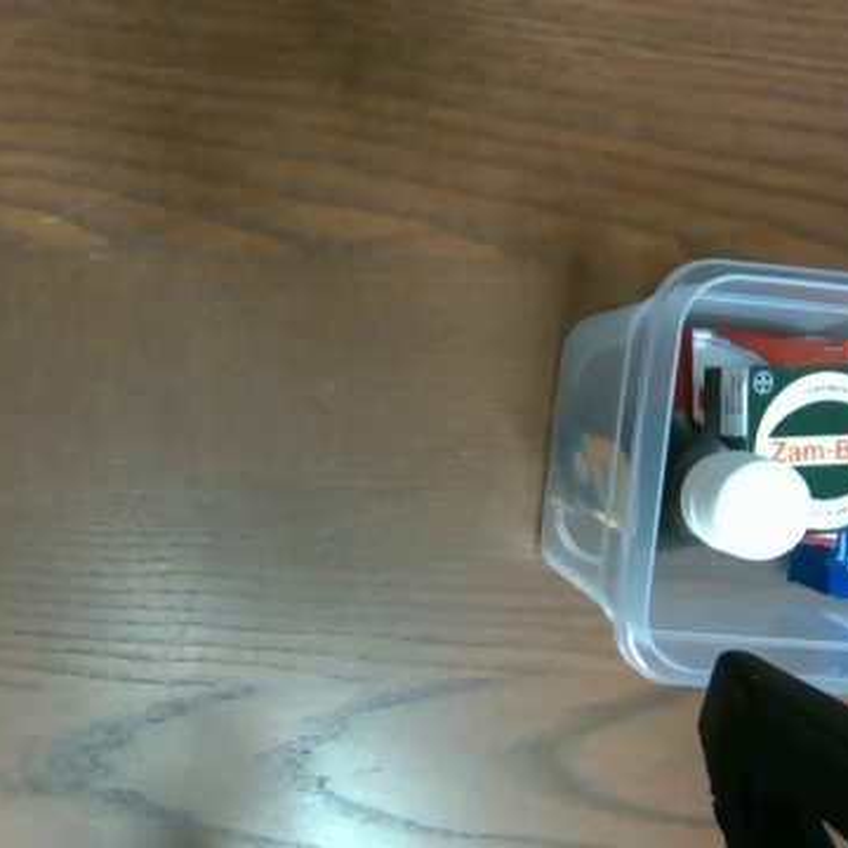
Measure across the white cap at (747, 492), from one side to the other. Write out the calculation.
Actual size ≈ 3.0 cm
Edges: (727, 555), (759, 458)
Apparent size = sqrt((759 - 727)^2 + (555 - 458)^2) = 102 px
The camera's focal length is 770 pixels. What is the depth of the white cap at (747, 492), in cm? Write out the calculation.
Distance from the camera = focal length * actual size / apparent size = 770 * 3.0 / 102 = 22.6 cm
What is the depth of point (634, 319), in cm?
25.2
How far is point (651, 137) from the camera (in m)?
0.328
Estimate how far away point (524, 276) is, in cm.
32.6
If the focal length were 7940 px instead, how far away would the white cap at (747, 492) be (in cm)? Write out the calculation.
Distance from the camera = focal length * actual size / apparent size = 7940 * 3.0 / 102 = 233.5 cm
